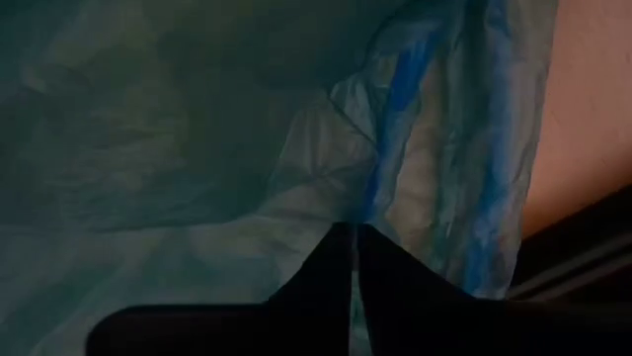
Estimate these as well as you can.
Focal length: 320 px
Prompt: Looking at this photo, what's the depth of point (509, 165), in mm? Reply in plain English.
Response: In this image, the depth of point (509, 165) is roughly 134 millimeters.

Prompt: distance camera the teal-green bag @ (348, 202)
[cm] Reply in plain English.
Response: The distance from the camera to the teal-green bag @ (348, 202) is 14.1 centimeters.

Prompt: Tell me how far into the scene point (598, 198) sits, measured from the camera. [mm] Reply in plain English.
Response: In camera coordinates, point (598, 198) has a depth of 145 millimeters.

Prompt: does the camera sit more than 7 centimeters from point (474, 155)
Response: Yes

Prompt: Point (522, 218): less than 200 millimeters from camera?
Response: Yes

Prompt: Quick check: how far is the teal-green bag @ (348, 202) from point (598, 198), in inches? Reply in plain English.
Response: The segment joining the teal-green bag @ (348, 202) and point (598, 198) has a length of 4.6 inches.

